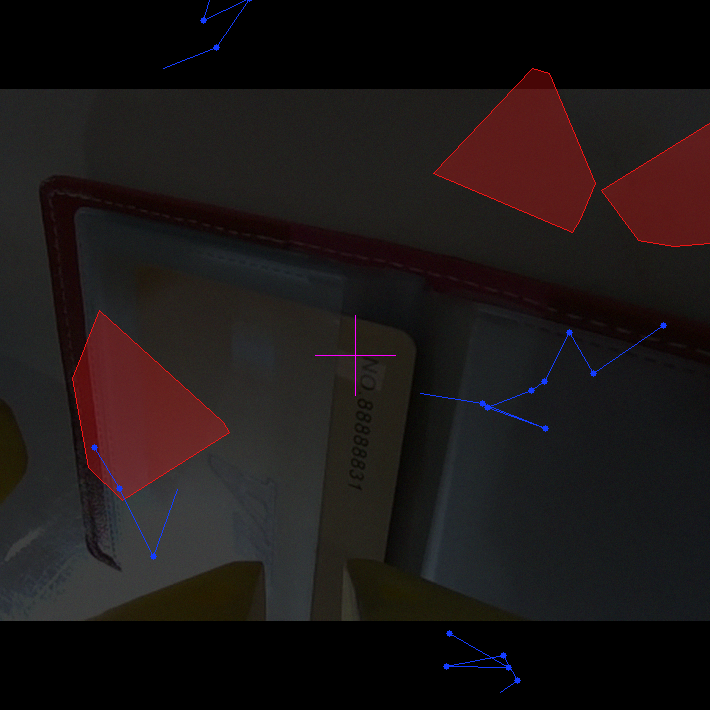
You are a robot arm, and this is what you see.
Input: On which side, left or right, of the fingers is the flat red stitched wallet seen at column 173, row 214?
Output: left
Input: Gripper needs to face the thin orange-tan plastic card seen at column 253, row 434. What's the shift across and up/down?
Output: left: 0.010 m; up: 0.009 m
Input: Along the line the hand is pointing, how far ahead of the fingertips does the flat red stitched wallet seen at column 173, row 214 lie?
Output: about 0.047 m
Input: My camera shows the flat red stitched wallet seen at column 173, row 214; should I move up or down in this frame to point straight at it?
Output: up
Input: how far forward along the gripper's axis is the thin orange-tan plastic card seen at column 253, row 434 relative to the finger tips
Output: about 0.030 m
